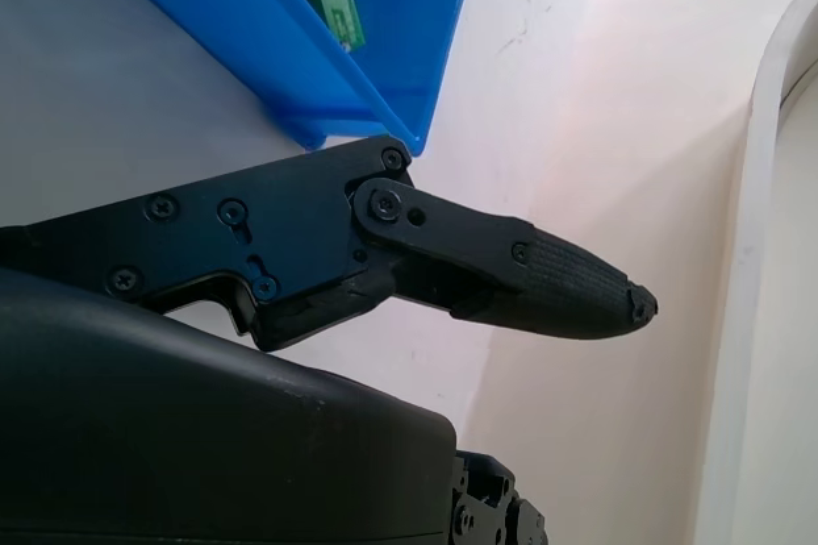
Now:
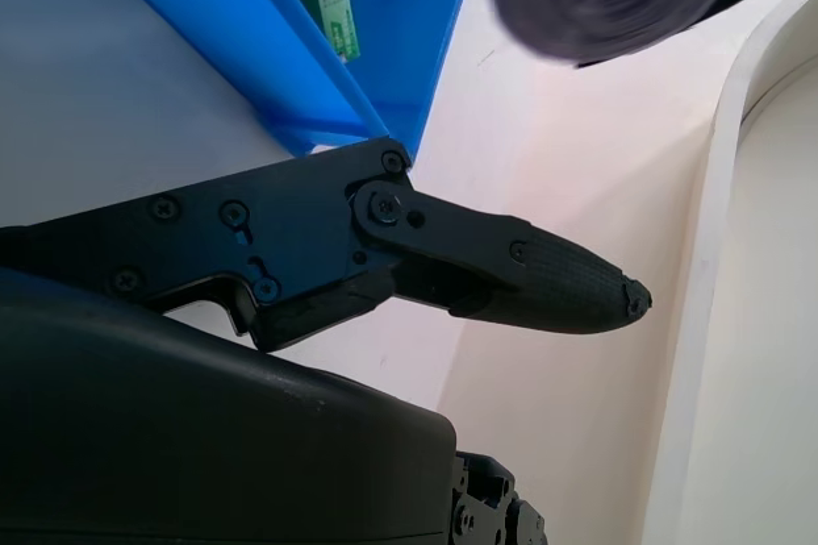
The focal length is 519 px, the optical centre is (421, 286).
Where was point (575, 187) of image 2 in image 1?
[606, 180]
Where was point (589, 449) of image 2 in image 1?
[630, 449]
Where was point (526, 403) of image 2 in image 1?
[562, 402]
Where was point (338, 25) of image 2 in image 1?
[340, 12]
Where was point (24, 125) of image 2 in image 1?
[33, 119]
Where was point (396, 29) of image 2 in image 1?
[402, 17]
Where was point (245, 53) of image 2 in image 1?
[246, 42]
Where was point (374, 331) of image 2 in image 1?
[398, 327]
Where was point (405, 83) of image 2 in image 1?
[413, 69]
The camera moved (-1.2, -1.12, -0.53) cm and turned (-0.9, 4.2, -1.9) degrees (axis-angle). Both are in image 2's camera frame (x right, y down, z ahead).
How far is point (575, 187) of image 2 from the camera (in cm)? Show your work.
Match in image 1: (606, 180)
Lens distortion: small
With the camera's turn undone = (606, 180) rotated by (0.9, -4.2, 1.9) degrees = (568, 179)
Parallax in y = 179 - 187 = -8 px, too small to triangulate
Estimated depth ~ 77.8 cm
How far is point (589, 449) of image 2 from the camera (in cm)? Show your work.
Match in image 1: (630, 449)
Lens distortion: small
With the camera's turn undone = (630, 449) rotated by (0.9, -4.2, 1.9) degrees = (581, 442)
Parallax in x = 581 - 589 = -8 px, too small to triangulate
Estimated depth ~ 66.4 cm
